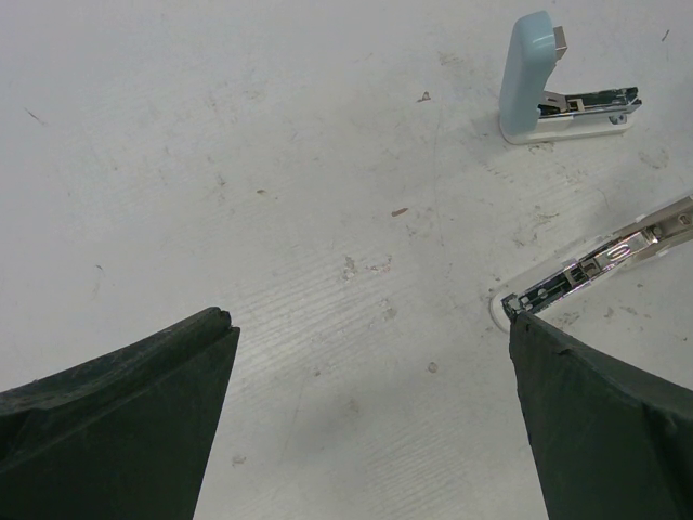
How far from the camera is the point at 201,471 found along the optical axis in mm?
128

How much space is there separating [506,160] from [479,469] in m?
0.219

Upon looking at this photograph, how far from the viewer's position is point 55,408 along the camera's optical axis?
7.4cm

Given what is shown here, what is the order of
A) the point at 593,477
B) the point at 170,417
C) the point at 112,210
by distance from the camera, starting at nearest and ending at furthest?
the point at 593,477 → the point at 170,417 → the point at 112,210

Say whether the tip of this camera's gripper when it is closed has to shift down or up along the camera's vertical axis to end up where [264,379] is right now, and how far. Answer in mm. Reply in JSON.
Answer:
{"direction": "down", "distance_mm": 59}

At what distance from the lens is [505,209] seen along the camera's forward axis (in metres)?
0.335

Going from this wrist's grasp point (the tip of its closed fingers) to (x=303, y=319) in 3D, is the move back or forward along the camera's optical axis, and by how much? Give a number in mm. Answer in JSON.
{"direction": "forward", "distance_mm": 168}

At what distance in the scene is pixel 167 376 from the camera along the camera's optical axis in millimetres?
107

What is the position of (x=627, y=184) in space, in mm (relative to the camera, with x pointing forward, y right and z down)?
(342, 216, -58)

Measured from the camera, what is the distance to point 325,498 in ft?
0.967

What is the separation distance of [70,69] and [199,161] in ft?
0.374

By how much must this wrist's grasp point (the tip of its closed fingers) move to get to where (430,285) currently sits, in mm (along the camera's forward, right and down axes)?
(174, 52, -1)

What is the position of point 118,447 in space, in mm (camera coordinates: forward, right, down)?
(89, -42, 35)

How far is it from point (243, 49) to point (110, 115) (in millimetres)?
105

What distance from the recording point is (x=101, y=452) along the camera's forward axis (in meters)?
0.084

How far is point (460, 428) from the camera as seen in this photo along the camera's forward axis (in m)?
0.305

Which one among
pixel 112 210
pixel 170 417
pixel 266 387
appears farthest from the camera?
pixel 112 210

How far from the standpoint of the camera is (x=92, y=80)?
13.61 inches

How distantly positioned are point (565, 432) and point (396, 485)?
0.746 feet

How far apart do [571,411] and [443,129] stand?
0.933 feet

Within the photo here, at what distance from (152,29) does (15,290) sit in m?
0.205

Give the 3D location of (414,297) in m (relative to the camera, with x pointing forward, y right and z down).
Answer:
(0.321, 0.047, 0.026)

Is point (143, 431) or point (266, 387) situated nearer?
point (143, 431)

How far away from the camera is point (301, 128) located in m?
0.343

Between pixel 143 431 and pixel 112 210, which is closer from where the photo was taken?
pixel 143 431

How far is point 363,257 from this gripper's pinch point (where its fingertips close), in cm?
17.8
